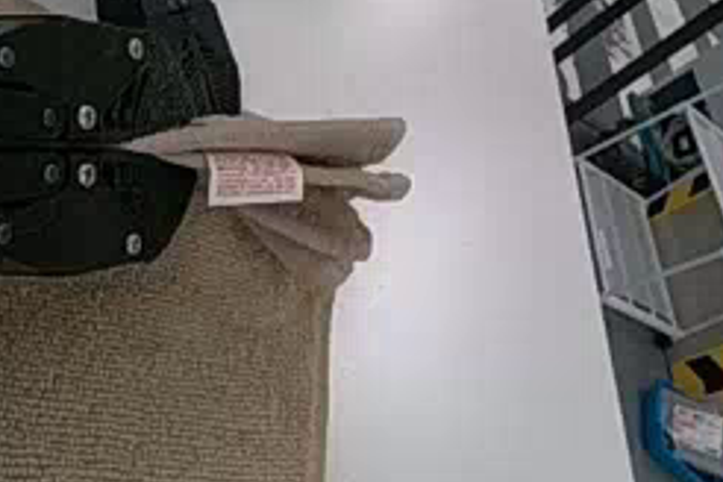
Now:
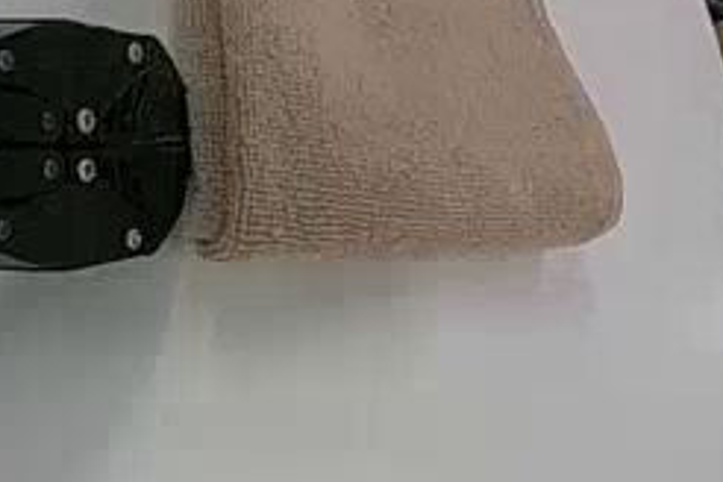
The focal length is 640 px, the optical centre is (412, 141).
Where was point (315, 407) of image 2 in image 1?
out of view
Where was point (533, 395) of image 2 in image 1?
out of view
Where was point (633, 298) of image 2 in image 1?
out of view
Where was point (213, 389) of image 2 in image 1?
out of view
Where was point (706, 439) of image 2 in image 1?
out of view
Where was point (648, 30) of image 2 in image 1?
[497, 236]
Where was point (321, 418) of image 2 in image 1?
out of view
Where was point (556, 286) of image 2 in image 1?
out of view
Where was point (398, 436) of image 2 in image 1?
out of view
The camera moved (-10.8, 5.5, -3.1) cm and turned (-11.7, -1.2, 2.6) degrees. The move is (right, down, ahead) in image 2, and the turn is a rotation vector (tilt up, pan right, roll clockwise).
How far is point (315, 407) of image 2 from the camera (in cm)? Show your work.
Same point in image 1: out of view, so can't triangulate
Estimated depth ≈ 21.2 cm
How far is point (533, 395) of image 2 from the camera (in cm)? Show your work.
Same point in image 1: out of view, so can't triangulate
Estimated depth ≈ 27.0 cm
